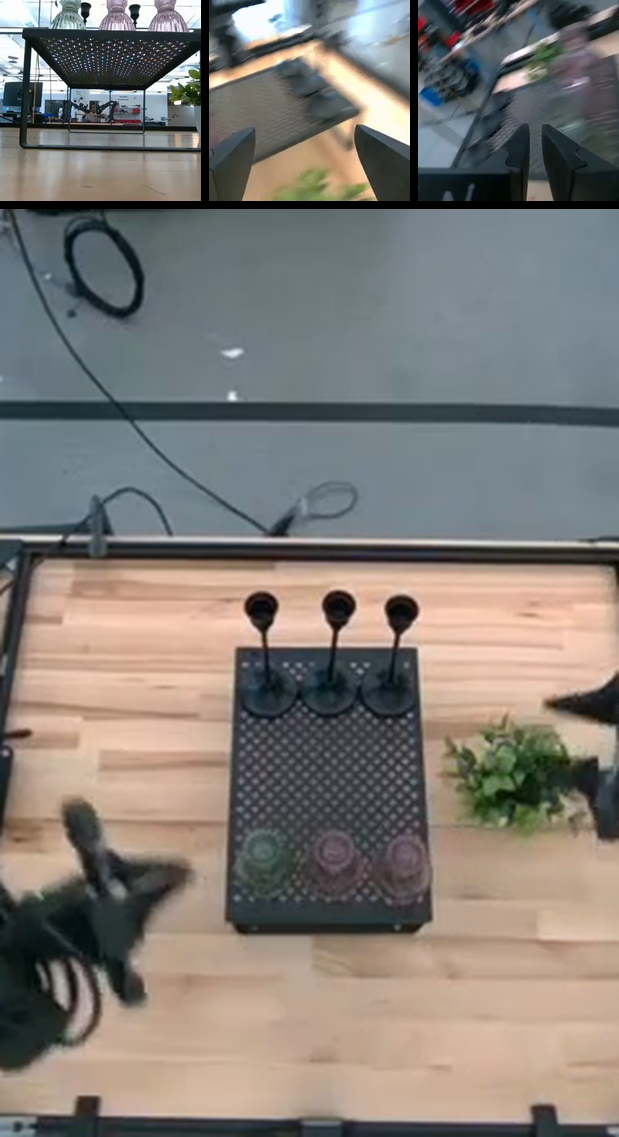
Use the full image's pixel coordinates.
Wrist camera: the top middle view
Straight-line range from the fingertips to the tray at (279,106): 23 cm.
